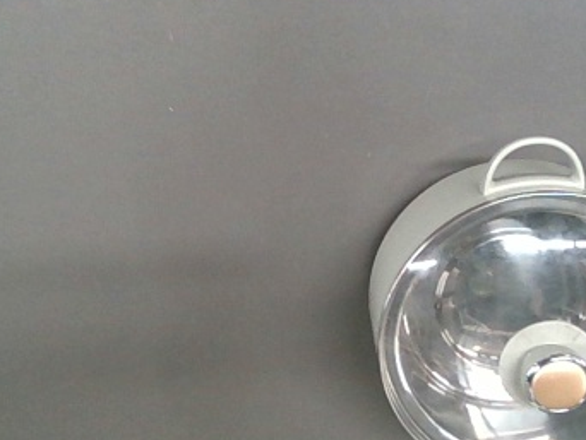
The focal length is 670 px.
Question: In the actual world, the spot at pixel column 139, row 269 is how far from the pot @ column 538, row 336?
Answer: 371 millimeters

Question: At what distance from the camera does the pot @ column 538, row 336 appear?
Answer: 451 millimeters

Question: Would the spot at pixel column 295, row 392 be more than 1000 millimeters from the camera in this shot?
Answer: No

